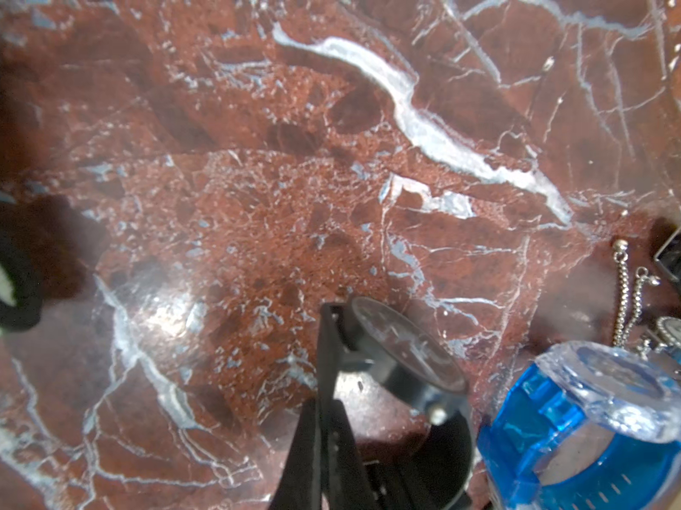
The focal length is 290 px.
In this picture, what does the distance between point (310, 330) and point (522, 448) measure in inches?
3.50

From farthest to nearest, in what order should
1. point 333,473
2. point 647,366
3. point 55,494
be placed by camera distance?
point 647,366 → point 55,494 → point 333,473

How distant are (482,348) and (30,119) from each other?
16.3 cm

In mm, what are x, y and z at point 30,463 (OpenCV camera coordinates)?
(-96, 60, 85)

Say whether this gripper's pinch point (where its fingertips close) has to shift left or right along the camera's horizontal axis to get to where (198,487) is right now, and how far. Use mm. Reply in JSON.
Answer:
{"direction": "left", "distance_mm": 46}

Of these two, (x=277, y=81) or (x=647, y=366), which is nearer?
(x=277, y=81)

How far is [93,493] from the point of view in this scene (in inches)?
3.57

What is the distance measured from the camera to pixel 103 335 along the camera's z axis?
8.4 cm

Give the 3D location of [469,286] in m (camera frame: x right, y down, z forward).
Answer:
(0.050, 0.011, 0.113)

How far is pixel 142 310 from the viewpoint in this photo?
0.085 metres

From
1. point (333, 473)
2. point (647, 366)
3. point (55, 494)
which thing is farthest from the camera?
point (647, 366)

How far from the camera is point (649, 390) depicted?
0.100 meters

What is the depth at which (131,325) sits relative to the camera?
8.5 cm

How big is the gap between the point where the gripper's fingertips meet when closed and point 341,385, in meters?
0.012

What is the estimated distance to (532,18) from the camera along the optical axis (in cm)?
10.1

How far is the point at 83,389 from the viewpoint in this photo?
85 millimetres

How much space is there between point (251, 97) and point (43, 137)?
56 mm

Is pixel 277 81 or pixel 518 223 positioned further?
pixel 518 223

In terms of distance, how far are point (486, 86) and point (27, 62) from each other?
0.441ft

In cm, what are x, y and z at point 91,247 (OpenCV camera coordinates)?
(-7.2, -0.2, 7.9)

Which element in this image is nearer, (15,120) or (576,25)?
(15,120)

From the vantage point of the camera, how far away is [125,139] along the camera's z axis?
7.7 centimetres

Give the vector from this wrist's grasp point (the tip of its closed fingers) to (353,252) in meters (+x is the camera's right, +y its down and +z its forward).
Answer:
(0.008, -0.051, 0.004)

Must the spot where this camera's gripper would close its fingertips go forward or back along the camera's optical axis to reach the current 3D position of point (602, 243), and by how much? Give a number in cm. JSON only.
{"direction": "forward", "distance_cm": 3.0}

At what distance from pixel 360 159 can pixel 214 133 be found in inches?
1.79

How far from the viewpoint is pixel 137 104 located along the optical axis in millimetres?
77

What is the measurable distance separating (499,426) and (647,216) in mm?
106
